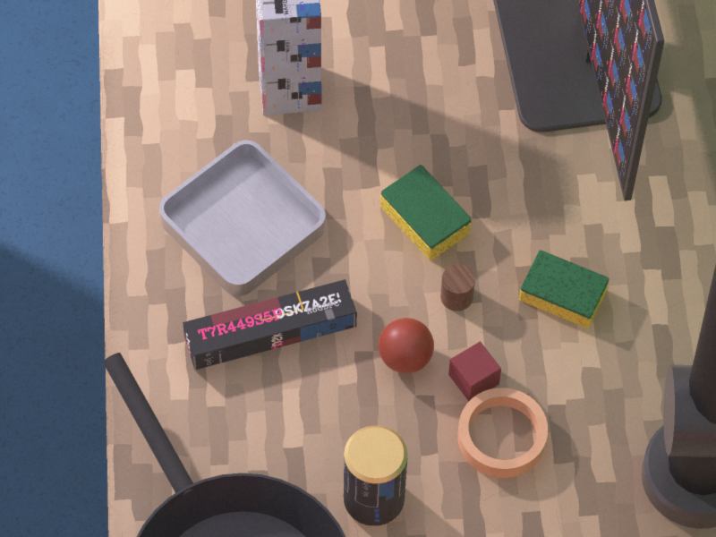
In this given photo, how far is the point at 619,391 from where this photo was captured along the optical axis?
9.397ft

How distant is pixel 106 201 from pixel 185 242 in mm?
116

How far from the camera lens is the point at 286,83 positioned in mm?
2974

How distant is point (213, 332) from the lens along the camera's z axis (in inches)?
112.34

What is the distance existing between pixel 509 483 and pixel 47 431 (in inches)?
38.80

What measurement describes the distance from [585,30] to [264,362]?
21.07 inches

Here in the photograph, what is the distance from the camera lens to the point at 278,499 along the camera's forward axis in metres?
2.770

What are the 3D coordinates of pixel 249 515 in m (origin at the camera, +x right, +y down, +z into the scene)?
(-0.117, 0.265, 2.784)

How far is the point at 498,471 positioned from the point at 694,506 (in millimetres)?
213

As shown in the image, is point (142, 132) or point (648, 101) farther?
point (142, 132)

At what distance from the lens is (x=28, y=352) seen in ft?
11.988

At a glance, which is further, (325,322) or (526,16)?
(526,16)

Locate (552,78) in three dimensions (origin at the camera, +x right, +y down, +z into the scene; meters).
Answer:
(0.229, -0.224, 3.047)

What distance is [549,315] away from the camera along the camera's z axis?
2.908m

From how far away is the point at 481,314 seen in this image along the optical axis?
290.8cm

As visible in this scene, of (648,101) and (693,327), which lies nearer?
(648,101)

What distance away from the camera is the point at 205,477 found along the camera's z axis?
2809 millimetres
